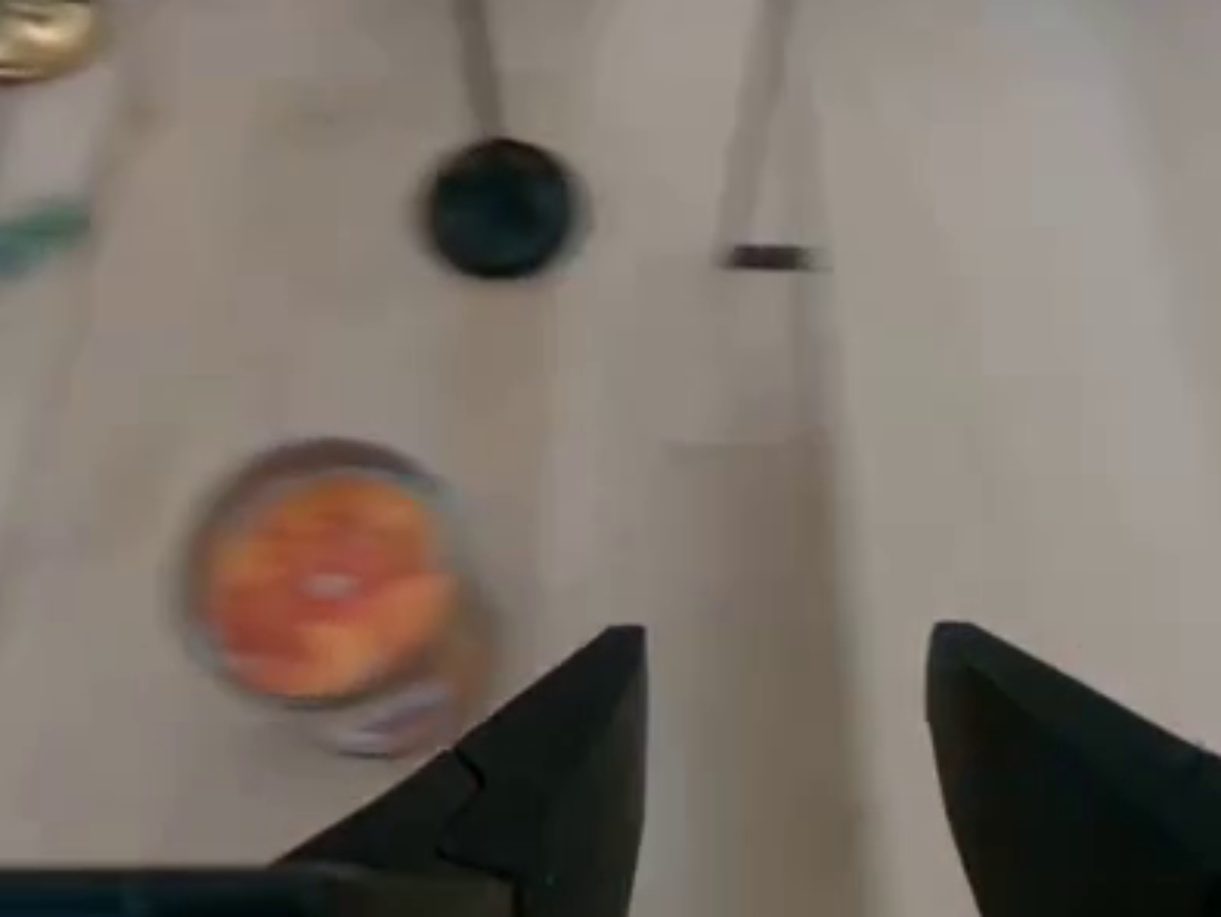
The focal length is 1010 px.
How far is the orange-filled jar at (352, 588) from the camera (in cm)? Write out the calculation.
True size: about 7.2 cm
Edges: (280, 704), (425, 473)
Size in the image = sqrt((425 - 280)^2 + (704 - 473)^2) = 273 px
Distance = focal length * true size / size in the image = 1010 * 7.2 / 273 = 26.6 cm
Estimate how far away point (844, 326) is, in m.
0.236
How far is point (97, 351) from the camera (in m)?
0.385
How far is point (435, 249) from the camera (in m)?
0.414
